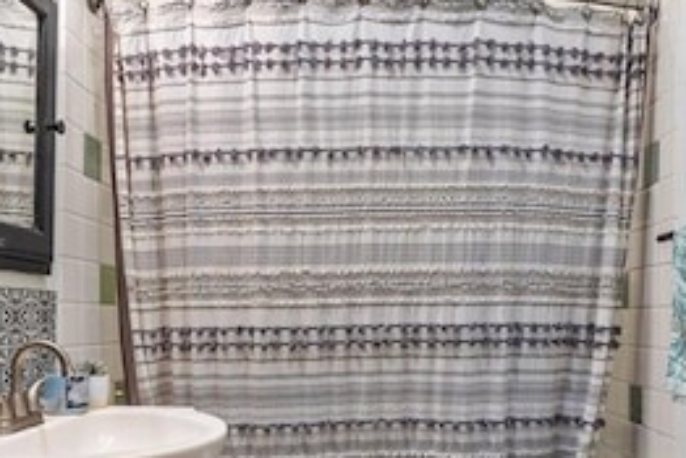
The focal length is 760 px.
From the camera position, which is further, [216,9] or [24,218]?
[216,9]

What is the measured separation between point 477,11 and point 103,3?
1129 mm

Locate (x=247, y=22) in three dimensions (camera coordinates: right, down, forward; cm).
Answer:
(-27, -60, 237)

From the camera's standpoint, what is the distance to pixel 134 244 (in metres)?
2.30

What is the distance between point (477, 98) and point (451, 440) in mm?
1036

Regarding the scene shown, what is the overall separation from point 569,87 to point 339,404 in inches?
46.9

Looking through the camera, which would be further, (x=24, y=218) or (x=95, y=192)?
(x=95, y=192)

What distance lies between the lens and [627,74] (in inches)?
91.3

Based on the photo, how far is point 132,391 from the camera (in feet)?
7.84

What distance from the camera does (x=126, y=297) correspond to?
92.3 inches

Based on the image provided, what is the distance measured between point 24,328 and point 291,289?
28.5 inches

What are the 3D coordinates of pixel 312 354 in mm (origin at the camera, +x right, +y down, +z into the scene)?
(-84, 381, 2240)

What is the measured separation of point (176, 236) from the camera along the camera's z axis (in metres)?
2.29

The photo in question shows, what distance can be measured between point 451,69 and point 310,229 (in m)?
0.64

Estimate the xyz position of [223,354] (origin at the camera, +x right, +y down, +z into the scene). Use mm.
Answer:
(-346, 379, 2242)

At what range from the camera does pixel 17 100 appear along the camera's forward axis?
1.93m

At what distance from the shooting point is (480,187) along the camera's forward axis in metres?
2.27

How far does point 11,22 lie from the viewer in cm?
192

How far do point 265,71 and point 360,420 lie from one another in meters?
1.08

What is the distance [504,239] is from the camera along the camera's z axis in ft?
7.37
